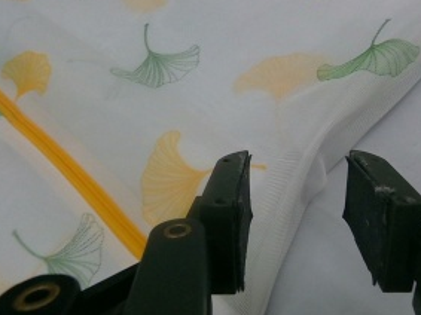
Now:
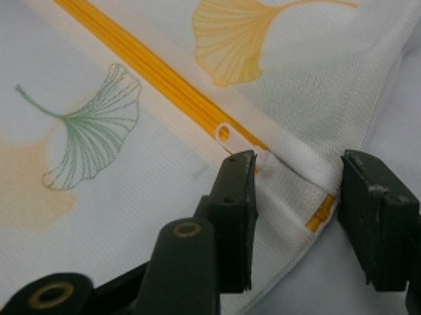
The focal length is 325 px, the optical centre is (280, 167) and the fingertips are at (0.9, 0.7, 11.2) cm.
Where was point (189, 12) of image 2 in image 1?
[140, 173]
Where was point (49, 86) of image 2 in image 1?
[37, 231]
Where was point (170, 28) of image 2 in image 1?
[130, 181]
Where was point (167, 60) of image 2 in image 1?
[125, 210]
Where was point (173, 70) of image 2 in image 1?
[129, 219]
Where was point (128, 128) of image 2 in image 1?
[93, 271]
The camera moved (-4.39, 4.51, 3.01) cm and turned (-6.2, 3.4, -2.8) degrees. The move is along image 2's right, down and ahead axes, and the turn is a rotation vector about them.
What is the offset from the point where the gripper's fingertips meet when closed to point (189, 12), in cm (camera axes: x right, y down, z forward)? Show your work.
Same point in image 1: (140, 173)
Lens distortion: small
Without the rotation = (140, 173) rotated by (6.2, -3.4, 2.8) degrees = (116, 130)
Parallax in y = 130 - 12 = 118 px
Pixels from centre = 130 - 167 = -37 px
Depth = (focal length × move down - pixels from centre × move ahead) / parallax = (325 × 4.51 - (-37) × 3.01) / 118 = (1465.75 - (-111.37)) / 118 = 1577.12 / 118 = 13.4 cm
Right of the camera = (x - centre x) × depth / focal length = (189 - 280) × 13.4 / 325 = -3.8 cm
Down from the camera = (y - centre y) × depth / focal length = (12 - 167) × 13.4 / 325 = -6.4 cm
From the fingertips = (right, down, depth) - fingertips = (-3.8, -6.4, 13.4) - (0.9, 0.7, 11.2) = (-4.7, -7.1, 2.2) cm
Between the fingers? no
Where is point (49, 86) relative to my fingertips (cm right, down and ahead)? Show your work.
Same point in image 1: (37, 231)
Lens distortion: small
Without the rotation = (37, 231) rotated by (6.2, -3.4, 2.8) degrees = (7, 185)
Parallax in y = 185 - 86 = 99 px
Pixels from centre = 185 - 167 = 18 px
Depth = (focal length × move down - pixels from centre × move ahead) / parallax = (325 × 4.51 - 18 × 3.01) / 99 = (1465.75 - 54.18) / 99 = 1411.57 / 99 = 14.3 cm
Right of the camera = (x - centre x) × depth / focal length = (49 - 280) × 14.3 / 325 = -10.2 cm
Down from the camera = (y - centre y) × depth / focal length = (86 - 167) × 14.3 / 325 = -3.6 cm
From the fingertips = (right, down, depth) - fingertips = (-10.2, -3.6, 14.3) - (0.9, 0.7, 11.2) = (-11.1, -4.3, 3.1) cm
Between the fingers? no
